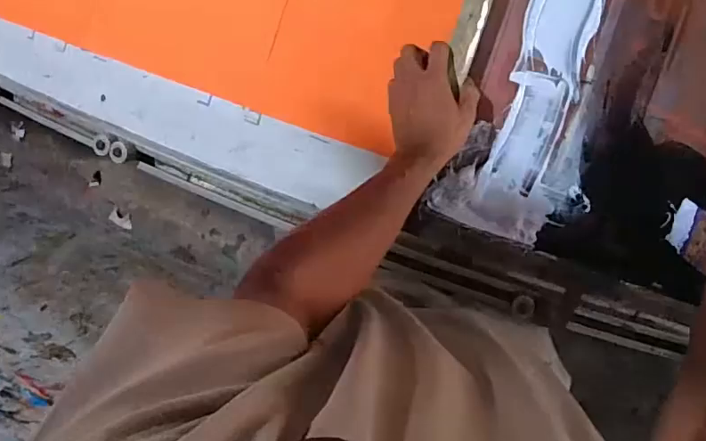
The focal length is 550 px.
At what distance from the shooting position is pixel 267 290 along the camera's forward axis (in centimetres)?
38.3

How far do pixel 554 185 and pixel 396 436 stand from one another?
466 millimetres

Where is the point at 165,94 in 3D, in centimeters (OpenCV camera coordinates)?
(-25.7, -16.6, 70.4)

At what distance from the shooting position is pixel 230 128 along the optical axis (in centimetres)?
69.8

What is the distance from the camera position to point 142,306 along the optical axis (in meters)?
0.317

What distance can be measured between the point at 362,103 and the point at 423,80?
4.36 inches

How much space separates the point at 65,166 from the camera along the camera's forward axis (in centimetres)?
152.6

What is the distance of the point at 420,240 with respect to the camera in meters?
0.680

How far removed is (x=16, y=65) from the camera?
2.396 feet

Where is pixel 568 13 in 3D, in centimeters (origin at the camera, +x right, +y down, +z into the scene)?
(26.4, -24.5, 59.4)

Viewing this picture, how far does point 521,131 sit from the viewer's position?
64.5 cm

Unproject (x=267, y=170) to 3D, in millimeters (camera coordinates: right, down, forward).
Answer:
(-109, -63, 691)

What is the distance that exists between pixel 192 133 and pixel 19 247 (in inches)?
31.66

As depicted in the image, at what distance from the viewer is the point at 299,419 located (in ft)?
0.845

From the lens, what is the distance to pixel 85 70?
0.719 metres
